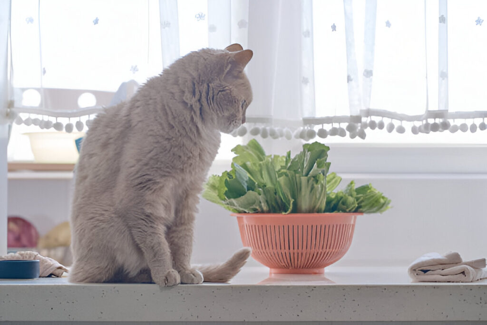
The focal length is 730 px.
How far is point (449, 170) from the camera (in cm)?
171.1
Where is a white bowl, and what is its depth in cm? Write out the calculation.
Pixel: (54, 146)
Edges: (30, 144), (77, 149)
Size in the image = sqrt((77 - 30)**2 + (149 - 144)**2) = 47 px
Real size ~ 11.0 cm
Distance from the camera = focal length * real size / size in the image = 730 * 11.0 / 47 = 170.9 cm
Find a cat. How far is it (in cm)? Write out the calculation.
Pixel: (156, 172)
Edges: (107, 281), (213, 49)
Size in the image = sqrt((213 - 107)**2 + (281 - 49)**2) = 255 px
Real size ~ 42.1 cm
Distance from the camera = focal length * real size / size in the image = 730 * 42.1 / 255 = 120.5 cm
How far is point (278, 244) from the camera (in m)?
1.38
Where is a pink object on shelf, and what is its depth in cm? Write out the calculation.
Pixel: (297, 239)
Edges: (241, 239), (350, 240)
Size in the image = sqrt((350 - 241)**2 + (240 - 239)**2) = 109 px
Real size ~ 20.6 cm
Distance from the camera = focal length * real size / size in the image = 730 * 20.6 / 109 = 138.0 cm
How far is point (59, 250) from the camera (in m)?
1.74
